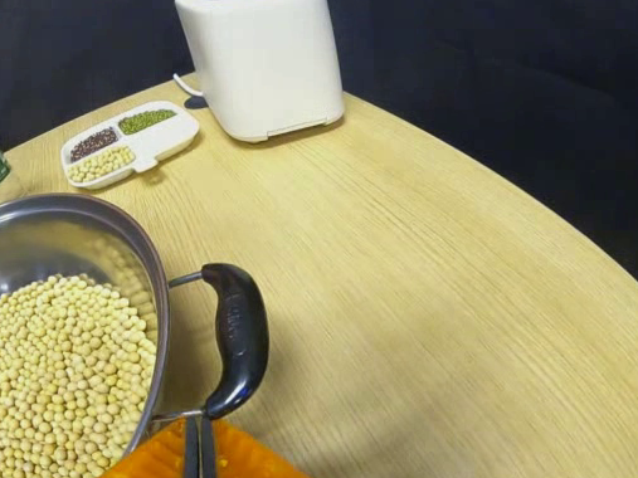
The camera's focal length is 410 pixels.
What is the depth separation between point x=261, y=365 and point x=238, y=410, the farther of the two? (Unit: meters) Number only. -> 0.041
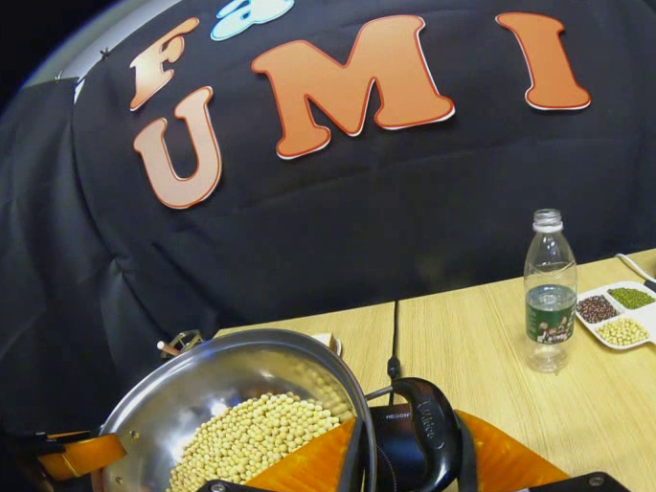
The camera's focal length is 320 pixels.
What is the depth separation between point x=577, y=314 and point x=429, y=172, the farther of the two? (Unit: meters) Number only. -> 0.231
